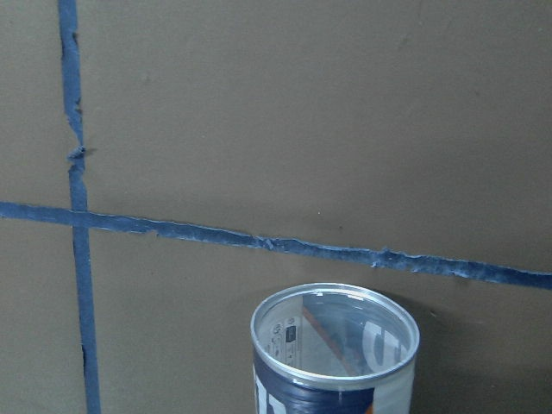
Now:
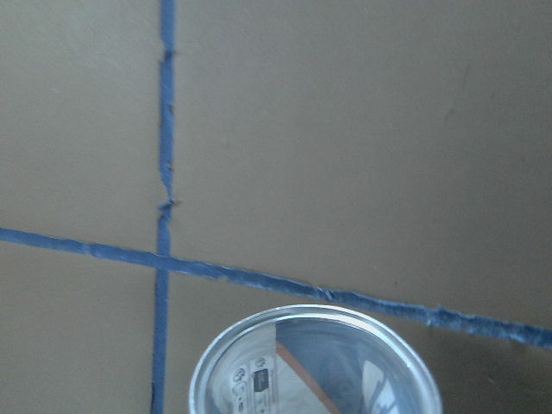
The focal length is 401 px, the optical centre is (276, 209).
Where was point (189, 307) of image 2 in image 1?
[117, 266]
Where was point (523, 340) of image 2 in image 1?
[466, 275]
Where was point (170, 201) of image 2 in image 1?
[82, 149]
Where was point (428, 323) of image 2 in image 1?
[373, 264]
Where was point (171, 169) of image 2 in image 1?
[80, 111]
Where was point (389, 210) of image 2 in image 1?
[332, 149]
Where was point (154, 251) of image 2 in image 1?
[68, 207]
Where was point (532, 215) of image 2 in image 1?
[480, 148]
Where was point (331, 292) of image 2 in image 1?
[272, 241]
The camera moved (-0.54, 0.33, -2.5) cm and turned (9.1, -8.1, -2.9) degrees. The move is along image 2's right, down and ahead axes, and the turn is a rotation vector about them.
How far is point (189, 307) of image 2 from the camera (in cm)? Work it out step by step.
In image 1: (117, 266)
Lens distortion: small
Corrected for the turn = (117, 266) rotated by (-9.1, 8.1, 2.9) degrees = (171, 322)
Parallax in x = 171 − 189 = -18 px
Pixels from centre = 171 − 276 = -105 px
Depth = (focal length × move right − pixels from centre × move ahead) / parallax = (401 × (-0.54) − (-105) × (-2.5)) / (-18) = (-216.54 − 262.5) / (-18) = -479.04 / (-18) = 26.6 cm
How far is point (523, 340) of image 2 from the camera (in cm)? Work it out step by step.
In image 1: (466, 275)
Lens distortion: small
Corrected for the turn = (466, 275) rotated by (-9.1, 8.1, 2.9) degrees = (546, 364)
Parallax in y = 364 − 340 = 24 px
Pixels from centre = 364 − 209 = 155 px
Depth = (focal length × move down − pixels from centre × move ahead) / parallax = (401 × 0.33 − 155 × (-2.5)) / 24 = (132.33 − (-387.5)) / 24 = 519.83 / 24 = 21.7 cm
